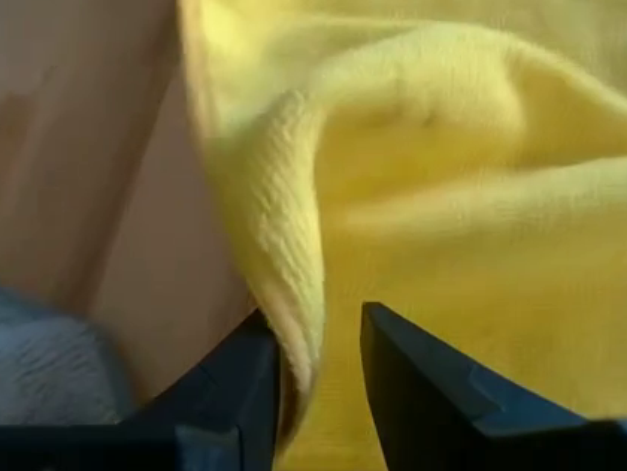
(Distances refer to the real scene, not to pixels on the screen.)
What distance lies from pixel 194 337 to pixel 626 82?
15.1 centimetres

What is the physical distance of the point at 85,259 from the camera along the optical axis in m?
0.145

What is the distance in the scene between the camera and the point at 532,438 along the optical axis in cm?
4.8

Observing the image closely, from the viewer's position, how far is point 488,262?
0.134m

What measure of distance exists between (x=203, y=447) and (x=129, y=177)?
0.128 meters

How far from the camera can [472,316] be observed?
0.133 m

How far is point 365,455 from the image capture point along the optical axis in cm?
12.5

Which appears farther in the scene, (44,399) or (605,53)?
(605,53)

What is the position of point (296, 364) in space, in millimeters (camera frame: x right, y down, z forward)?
(-3, 23, 87)

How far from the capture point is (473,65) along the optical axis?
0.137m

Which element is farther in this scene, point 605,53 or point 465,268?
point 605,53

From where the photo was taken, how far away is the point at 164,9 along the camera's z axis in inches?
6.66

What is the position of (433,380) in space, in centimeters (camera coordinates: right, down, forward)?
(1.7, 2.1, 7.0)

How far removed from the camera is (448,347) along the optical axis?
83 mm

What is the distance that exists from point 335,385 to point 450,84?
0.086 m

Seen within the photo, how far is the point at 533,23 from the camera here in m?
0.161

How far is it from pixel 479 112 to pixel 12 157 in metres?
0.148

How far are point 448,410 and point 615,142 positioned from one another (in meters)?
0.119

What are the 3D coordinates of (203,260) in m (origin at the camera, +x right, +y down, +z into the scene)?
(-0.033, 0.008, 0.145)

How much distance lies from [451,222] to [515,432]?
84mm
